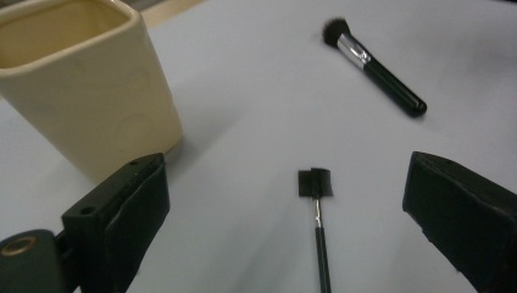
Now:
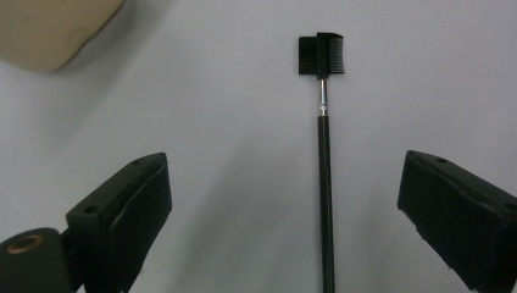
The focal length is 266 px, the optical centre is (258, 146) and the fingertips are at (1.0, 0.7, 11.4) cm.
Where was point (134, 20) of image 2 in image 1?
[181, 155]
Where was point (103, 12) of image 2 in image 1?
[161, 149]
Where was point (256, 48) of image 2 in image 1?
[267, 177]
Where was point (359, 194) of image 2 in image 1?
out of view
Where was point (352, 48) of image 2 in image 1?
[339, 180]
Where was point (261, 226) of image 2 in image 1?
out of view
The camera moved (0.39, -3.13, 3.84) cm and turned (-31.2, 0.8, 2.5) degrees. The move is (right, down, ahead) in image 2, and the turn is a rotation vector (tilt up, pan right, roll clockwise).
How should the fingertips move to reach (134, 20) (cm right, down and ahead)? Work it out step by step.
In image 1: (181, 155)
Lens distortion: small
Without the rotation = (181, 155) rotated by (31.2, -0.8, -2.5) degrees = (163, 1)
Parallax in x = 163 − 134 = 29 px
Pixels from centre = 163 − 258 = -95 px
Depth = (focal length × move right − pixels from centre × move ahead) ÷ parallax = (266 × 0.39 − (-95) × 3.84) ÷ 29 = (103.74 − (-364.8)) ÷ 29 = 468.54 ÷ 29 = 16.2 cm
Right of the camera ≈ -7.7 cm
Down from the camera ≈ -7.8 cm
From the fingertips = (right, down, depth) − fingertips = (-7.7, -7.8, 16.2) − (1.0, 0.7, 11.4) = (-8.7, -8.5, 4.8) cm
Between the fingers? no
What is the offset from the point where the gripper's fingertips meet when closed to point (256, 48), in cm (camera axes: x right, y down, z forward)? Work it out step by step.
In image 1: (267, 177)
Lens distortion: small
Without the rotation = (267, 177) rotated by (31.2, -0.8, -2.5) degrees = (262, 24)
Parallax in y = 24 − 48 = -24 px
Pixels from centre = 24 − 146 = -122 px
Depth = (focal length × move down − pixels from centre × move ahead) ÷ parallax = (266 × (-3.13) − (-122) × 3.84) ÷ (-24) = (-832.58 − (-468.48)) ÷ (-24) = -364.1 ÷ (-24) = 15.2 cm
Right of the camera = (x − centre x) × depth ÷ focal length = (256 − 258) × 15.2 ÷ 266 = -0.1 cm
Down from the camera = (y − centre y) × depth ÷ focal length = (48 − 146) × 15.2 ÷ 266 = -5.6 cm
From the fingertips = (right, down, depth) − fingertips = (-0.1, -5.6, 15.2) − (1.0, 0.7, 11.4) = (-1.1, -6.3, 3.8) cm
Between the fingers? no
